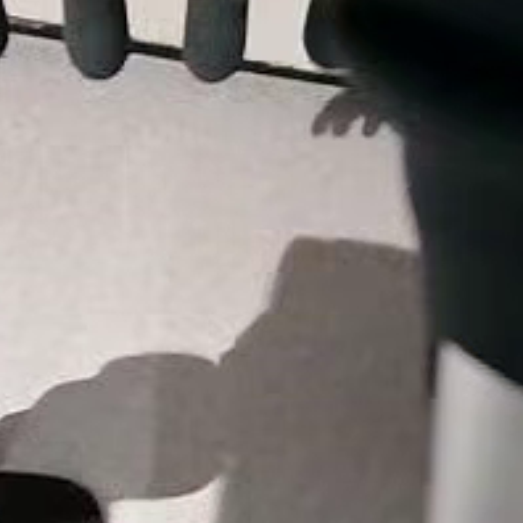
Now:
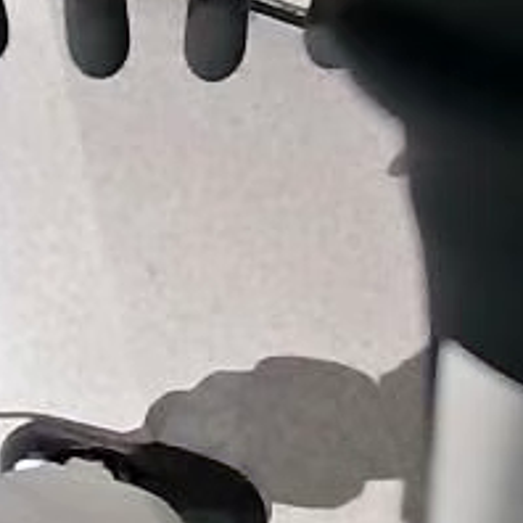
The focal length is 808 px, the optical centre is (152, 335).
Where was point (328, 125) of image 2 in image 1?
[89, 130]
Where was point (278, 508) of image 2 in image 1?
[120, 509]
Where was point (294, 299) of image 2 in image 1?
[91, 304]
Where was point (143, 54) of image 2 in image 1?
out of view
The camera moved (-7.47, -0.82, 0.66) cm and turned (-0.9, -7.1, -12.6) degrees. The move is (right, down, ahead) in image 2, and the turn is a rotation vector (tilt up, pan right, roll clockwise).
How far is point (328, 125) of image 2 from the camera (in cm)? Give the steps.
Same point in image 1: (89, 130)
Lens distortion: small
With the camera's turn undone = (89, 130) rotated by (0.9, 7.1, 12.6) degrees = (236, 118)
Disparity in x = 236 - 328 = -92 px
Pixels from centre = 236 - 152 = 84 px
Depth = (focal length × move right - pixels from centre × move ahead) / disparity = (808 × (-7.47) - 84 × 0.66) / (-92) = (-6035.76 - 55.44) / (-92) = -6091.2 / (-92) = 66.2 cm
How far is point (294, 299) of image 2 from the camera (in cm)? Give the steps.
Same point in image 1: (91, 304)
Lens distortion: small
With the camera's turn undone = (91, 304) rotated by (0.9, 7.1, 12.6) degrees = (200, 290)
Disparity in x = 200 - 294 = -94 px
Pixels from centre = 200 - 152 = 48 px
Depth = (focal length × move right - pixels from centre × move ahead) / disparity = (808 × (-7.47) - 48 × 0.66) / (-94) = (-6035.76 - 31.68) / (-94) = -6067.44 / (-94) = 64.5 cm
